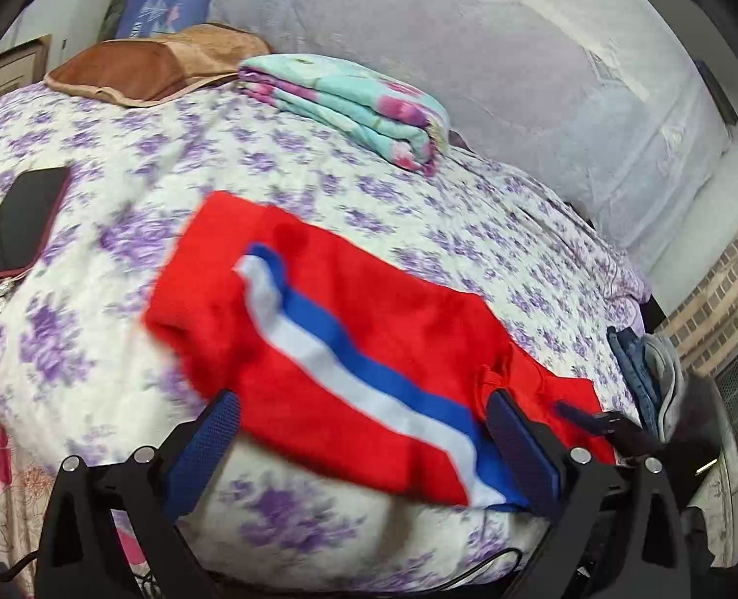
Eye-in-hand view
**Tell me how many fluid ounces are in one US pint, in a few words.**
16 US fluid ounces

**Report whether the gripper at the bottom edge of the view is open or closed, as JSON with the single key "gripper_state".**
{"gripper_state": "open"}

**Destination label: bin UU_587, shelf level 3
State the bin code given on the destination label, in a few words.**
UU_587

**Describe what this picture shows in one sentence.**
A gripper with two dark fingers reaches over a bed with a floral cover, where a red garment with white and blue stripes lies near a folded blanket and a phone.

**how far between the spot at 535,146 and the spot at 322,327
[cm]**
~94.7 cm

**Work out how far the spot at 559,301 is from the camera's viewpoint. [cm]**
~50.1 cm

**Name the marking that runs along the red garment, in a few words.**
White and blue stripes

